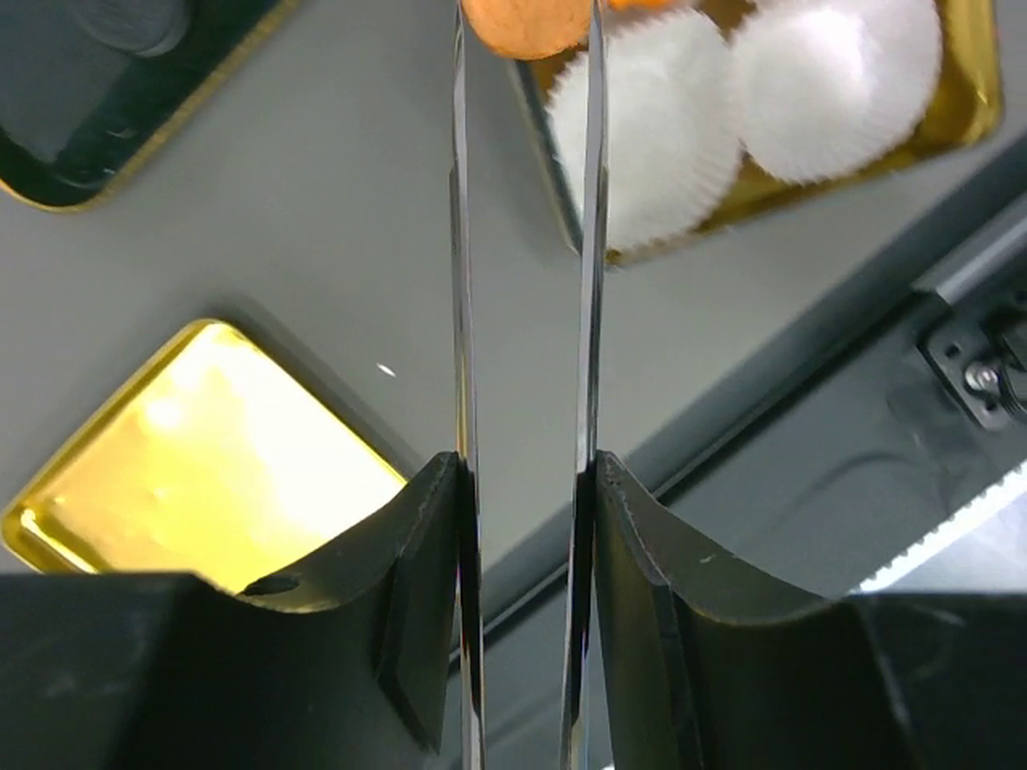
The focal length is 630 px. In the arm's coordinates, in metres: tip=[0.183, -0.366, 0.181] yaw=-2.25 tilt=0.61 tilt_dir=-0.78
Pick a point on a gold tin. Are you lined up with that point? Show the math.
Gold tin: pixel (965, 113)
Where the gripper would land if lowered straight down: (507, 337)
Gap right in the picture ≈ 0.185 m
Gap up in the picture ≈ 0.097 m
Picture right, in the arm's axes = (cos(yaw), sin(yaw)) = (cos(-2.25), sin(-2.25)) = (-0.628, -0.778)
Picture up, in the arm's axes = (-sin(yaw), cos(yaw)) = (0.778, -0.628)
Move = gap right × picture right + gap up × picture up = 0.185 × (-0.628, -0.778) + 0.097 × (0.778, -0.628) = (-0.041, -0.205) m
Target = tip + move = (0.183, -0.366) + (-0.041, -0.205) = (0.142, -0.571) m
Distance to move = √((-0.041)² + (-0.205)²) = 0.209 m
Lined up (within 0.02 m)? 0.209 ≥ 0.02, so no
